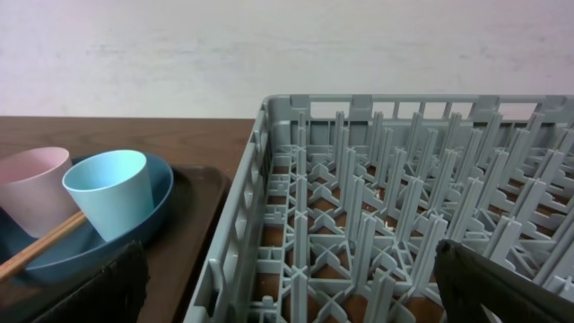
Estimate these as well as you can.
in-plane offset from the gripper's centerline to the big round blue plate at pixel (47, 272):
left 198 mm, down 113 mm
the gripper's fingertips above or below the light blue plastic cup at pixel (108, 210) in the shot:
below
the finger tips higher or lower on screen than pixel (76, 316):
higher
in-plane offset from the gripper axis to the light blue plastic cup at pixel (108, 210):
left 163 mm, down 82 mm
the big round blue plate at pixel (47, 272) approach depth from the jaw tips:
106 mm
